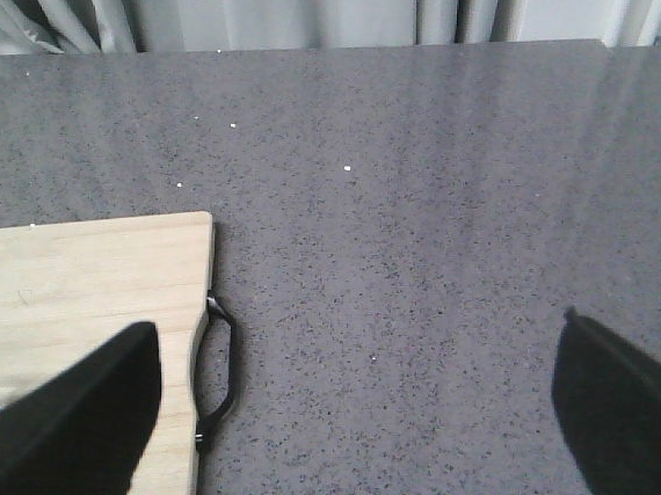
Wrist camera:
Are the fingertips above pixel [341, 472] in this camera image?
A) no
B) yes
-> B
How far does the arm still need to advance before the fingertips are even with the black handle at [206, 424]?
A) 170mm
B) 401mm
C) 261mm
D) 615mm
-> A
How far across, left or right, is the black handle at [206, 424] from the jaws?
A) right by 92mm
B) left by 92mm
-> B
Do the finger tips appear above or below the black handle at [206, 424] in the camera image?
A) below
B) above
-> B
